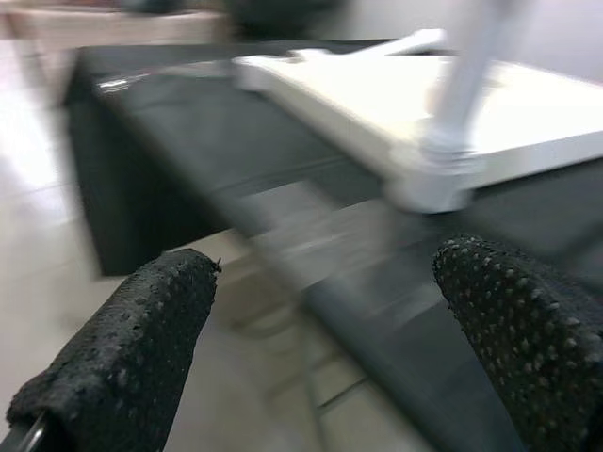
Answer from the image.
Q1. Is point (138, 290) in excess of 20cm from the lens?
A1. Nope

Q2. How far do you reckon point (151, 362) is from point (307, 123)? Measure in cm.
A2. 34.5cm

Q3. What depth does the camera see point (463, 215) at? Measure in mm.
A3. 262mm

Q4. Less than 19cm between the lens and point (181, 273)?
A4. Yep

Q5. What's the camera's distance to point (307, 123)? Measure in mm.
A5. 386mm

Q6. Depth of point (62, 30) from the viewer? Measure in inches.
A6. 37.5in

